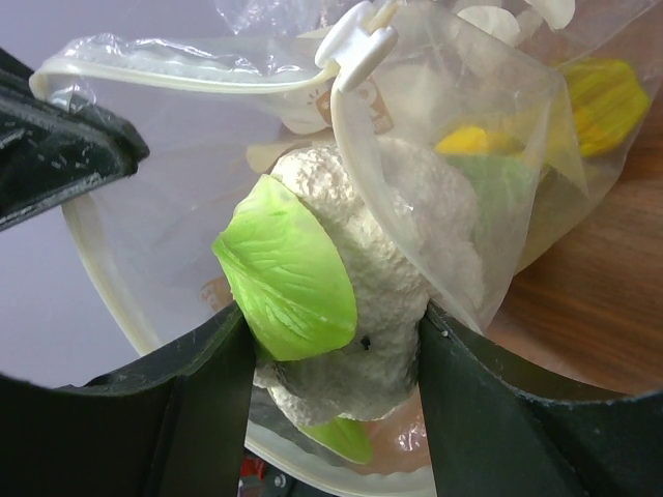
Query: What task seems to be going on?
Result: A gripper seems to be putting a toy cauliflower into a clear zip bag or taking it out.
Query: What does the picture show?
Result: A black gripper holds a whitish toy cauliflower with bright green leaves at the opening of a clear plastic zip bag.
Query: how far the spot at pixel (49,100) from the pale green-white toy cauliflower seen at (347,280)
Measure in centimeters.
Result: 11.2cm
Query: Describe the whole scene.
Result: Black gripper fingers hold a toy cauliflower with green leaves at the mouth of a see-through bag with a white zip slider. Yellow and green items show through the plastic. A brown wood-look surface is on the right, and a plain pale greyish area is on the left.
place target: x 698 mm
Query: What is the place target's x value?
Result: 698 mm
